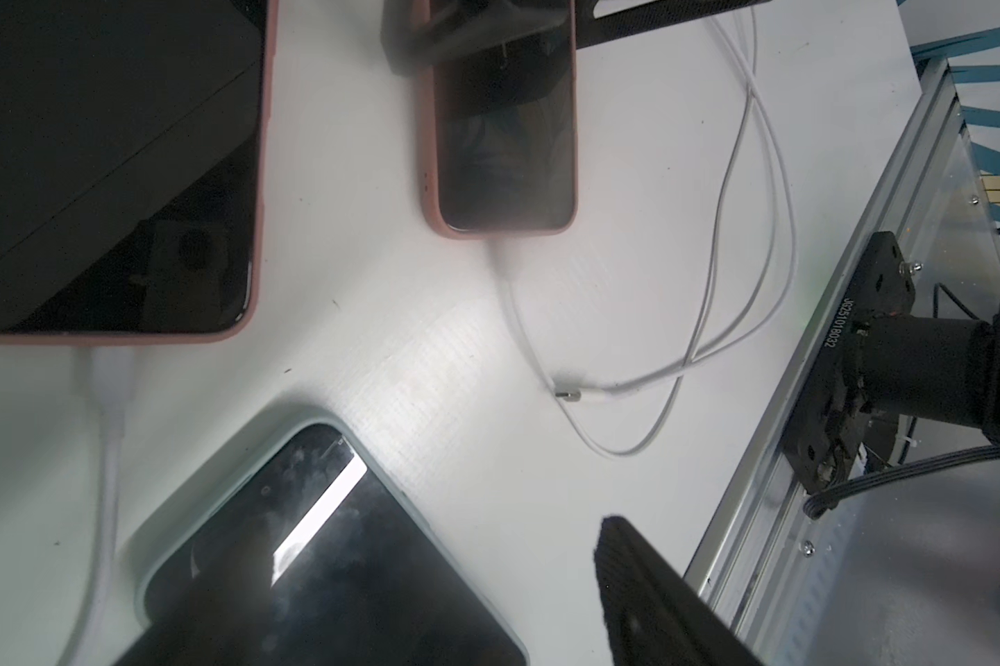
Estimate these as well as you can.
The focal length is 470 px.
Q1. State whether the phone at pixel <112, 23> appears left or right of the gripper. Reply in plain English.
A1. The phone at pixel <112, 23> is positioned to the gripper's left.

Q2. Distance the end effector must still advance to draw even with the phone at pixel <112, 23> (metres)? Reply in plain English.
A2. In the pointing direction, the distance still to close between the jaws and the phone at pixel <112, 23> is 0.076 m.

